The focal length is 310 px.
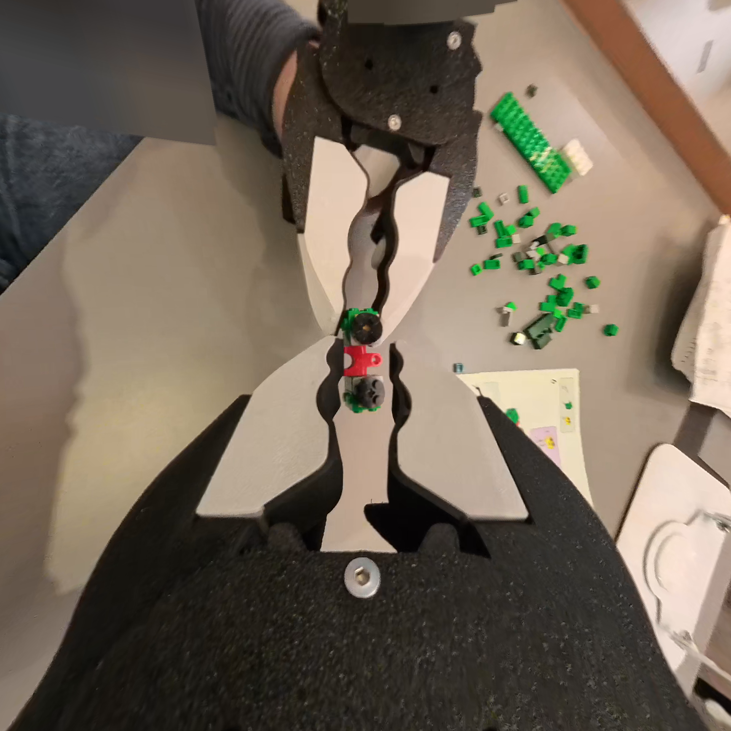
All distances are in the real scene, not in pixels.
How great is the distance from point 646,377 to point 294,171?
16.23 inches

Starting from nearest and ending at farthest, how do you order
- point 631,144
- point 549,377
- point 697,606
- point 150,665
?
point 150,665, point 549,377, point 631,144, point 697,606

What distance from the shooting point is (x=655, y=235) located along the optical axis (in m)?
0.34

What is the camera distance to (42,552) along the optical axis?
7.26 inches

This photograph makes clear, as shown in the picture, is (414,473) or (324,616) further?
(414,473)

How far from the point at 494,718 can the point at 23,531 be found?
0.27 m

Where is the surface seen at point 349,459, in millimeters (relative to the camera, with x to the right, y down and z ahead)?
(-13, 74, 242)

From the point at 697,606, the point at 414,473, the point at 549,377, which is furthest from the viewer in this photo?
the point at 697,606

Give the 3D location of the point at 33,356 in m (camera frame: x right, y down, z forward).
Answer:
(-0.199, -0.006, 0.184)

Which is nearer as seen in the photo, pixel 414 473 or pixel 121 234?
pixel 414 473

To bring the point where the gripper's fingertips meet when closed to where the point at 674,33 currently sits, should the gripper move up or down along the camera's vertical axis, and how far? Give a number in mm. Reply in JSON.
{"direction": "up", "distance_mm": 320}

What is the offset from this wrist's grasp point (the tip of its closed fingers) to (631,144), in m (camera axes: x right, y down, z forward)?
(0.286, -0.228, 0.187)

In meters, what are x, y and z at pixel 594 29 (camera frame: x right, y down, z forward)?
(0.229, -0.336, 0.307)

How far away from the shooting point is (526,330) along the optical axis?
286mm

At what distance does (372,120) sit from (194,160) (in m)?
0.14

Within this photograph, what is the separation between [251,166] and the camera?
22.0cm

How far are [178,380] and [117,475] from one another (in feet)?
0.23

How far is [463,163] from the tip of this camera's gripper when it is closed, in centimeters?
10.3

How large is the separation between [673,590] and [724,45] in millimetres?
591

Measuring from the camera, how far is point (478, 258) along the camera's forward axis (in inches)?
10.89

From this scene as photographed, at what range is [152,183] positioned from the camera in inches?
7.95

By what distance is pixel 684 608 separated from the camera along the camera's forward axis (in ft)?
1.15

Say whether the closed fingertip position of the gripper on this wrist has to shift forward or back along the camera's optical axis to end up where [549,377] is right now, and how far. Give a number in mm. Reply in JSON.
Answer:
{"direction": "forward", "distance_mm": 157}

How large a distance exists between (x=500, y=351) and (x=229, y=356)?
231 mm

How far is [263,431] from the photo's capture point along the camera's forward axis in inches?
3.19

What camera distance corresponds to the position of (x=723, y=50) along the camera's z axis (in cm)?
32.8

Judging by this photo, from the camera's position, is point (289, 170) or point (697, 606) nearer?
point (289, 170)
